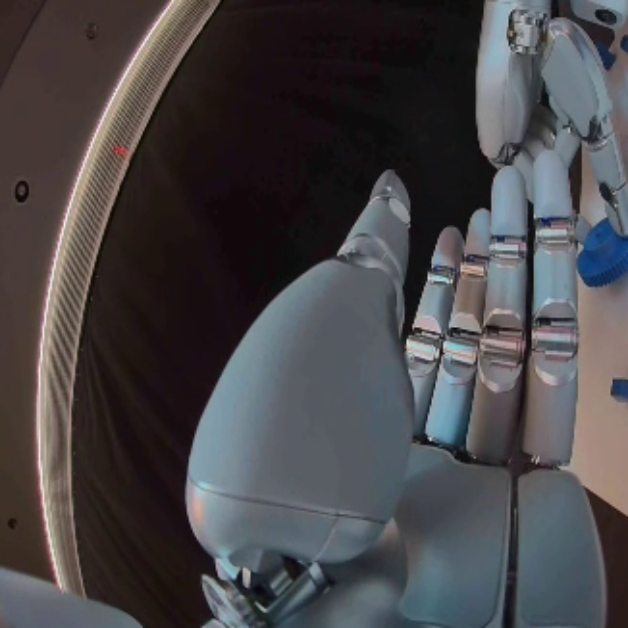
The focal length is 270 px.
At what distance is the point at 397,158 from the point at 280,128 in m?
0.36

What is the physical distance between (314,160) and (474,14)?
681mm

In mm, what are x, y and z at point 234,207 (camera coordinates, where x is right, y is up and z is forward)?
(-244, 246, 745)

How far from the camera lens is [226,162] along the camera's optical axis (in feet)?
2.54

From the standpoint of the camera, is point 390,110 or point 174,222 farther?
point 174,222

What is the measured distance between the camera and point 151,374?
83.3 cm

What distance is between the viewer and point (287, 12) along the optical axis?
2.505 feet

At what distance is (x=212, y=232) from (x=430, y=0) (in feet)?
3.11

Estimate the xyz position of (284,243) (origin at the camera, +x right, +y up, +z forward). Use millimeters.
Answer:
(-79, 143, 671)

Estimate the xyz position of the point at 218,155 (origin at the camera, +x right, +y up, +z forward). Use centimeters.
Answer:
(-33.4, 40.9, 79.4)

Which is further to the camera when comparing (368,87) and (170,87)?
(170,87)

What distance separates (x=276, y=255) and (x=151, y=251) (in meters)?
0.56

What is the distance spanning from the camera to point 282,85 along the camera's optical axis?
0.72 m

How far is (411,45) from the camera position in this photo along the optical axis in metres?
0.57

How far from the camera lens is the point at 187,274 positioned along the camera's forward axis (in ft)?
2.62

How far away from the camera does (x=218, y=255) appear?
75.3cm

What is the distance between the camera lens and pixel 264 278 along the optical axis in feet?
2.25

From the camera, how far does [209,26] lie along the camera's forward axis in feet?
3.17

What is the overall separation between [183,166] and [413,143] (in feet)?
2.61

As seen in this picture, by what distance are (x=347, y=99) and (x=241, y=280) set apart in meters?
0.50
